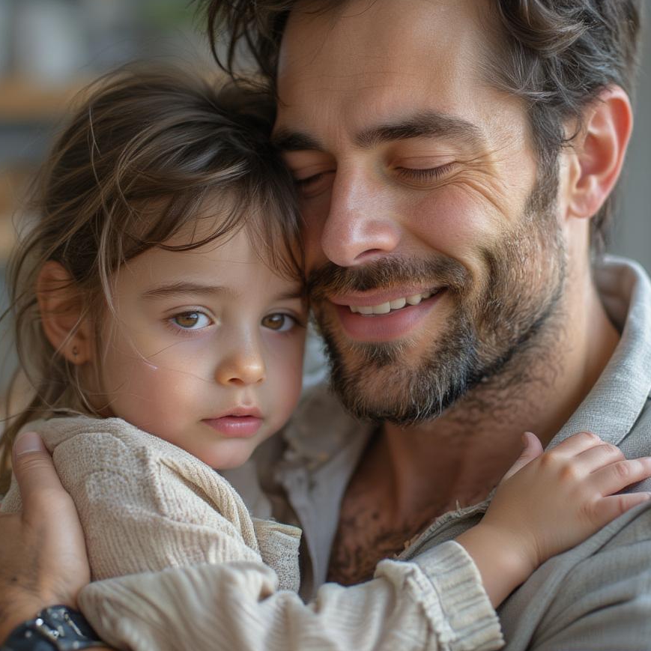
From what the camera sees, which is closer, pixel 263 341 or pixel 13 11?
pixel 263 341

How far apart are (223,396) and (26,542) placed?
1.17 ft

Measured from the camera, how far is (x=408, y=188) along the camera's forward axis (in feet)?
4.74

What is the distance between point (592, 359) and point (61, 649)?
3.25 feet

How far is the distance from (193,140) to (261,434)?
1.55ft

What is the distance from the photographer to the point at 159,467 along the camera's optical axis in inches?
48.4

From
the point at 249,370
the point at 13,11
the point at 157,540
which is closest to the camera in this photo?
the point at 157,540

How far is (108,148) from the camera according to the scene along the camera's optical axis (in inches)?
58.8

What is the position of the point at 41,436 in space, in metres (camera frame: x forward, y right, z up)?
(1.37, -0.41, -0.16)

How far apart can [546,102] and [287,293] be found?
1.73 ft

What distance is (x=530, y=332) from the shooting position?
5.18 ft

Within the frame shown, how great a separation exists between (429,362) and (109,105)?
68 centimetres

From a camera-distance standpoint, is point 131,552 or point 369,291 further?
point 369,291

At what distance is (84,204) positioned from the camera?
146 cm

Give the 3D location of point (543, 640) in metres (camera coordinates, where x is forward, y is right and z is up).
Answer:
(1.16, 0.26, -0.38)

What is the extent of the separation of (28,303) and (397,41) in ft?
2.50

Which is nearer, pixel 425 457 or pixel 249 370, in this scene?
pixel 249 370

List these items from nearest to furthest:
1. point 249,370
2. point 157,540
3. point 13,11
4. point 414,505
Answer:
1. point 157,540
2. point 249,370
3. point 414,505
4. point 13,11

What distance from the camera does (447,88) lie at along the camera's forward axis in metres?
1.41

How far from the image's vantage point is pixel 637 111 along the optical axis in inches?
155

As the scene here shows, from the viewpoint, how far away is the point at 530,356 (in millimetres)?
1589

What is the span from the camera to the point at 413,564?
112 centimetres

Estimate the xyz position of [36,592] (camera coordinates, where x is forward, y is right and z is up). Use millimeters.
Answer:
(1129, -347, -320)
